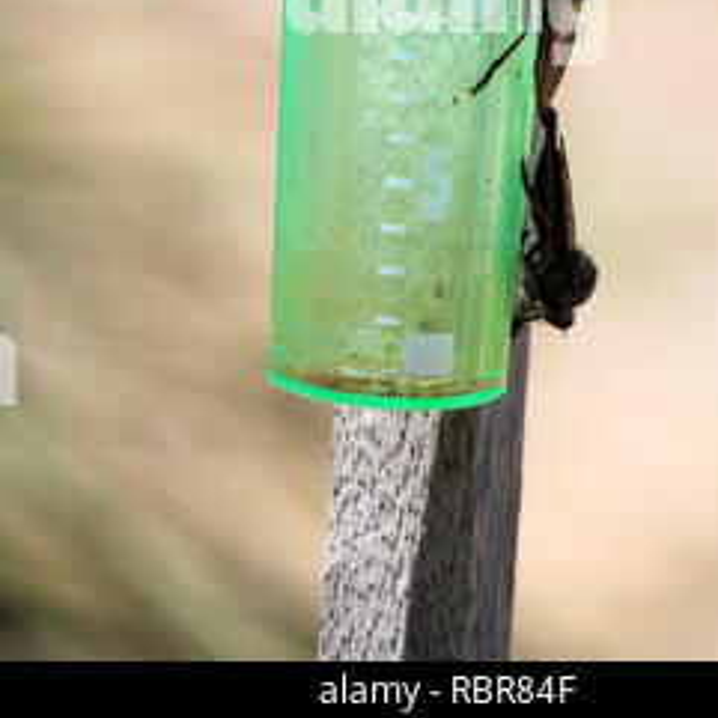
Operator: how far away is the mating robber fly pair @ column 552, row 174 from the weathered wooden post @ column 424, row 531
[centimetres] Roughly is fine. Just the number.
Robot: 5
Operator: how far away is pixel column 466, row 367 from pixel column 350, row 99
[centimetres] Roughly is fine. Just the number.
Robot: 3
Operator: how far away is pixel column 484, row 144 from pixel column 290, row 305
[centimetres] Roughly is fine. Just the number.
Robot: 3
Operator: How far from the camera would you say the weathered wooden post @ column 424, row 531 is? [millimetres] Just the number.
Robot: 361
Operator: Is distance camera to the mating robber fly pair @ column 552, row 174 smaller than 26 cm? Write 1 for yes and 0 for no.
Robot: 0
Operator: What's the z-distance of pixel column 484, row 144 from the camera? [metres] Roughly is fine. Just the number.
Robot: 0.35
